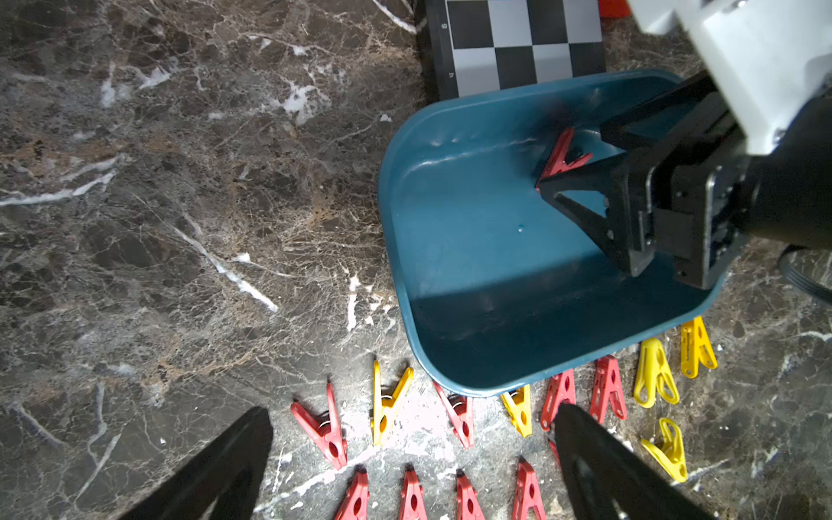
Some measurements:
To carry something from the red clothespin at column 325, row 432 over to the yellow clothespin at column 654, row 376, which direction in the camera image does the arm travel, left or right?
Right
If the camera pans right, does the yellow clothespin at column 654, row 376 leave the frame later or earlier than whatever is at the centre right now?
Later
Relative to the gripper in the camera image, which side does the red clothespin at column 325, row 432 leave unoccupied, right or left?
Right
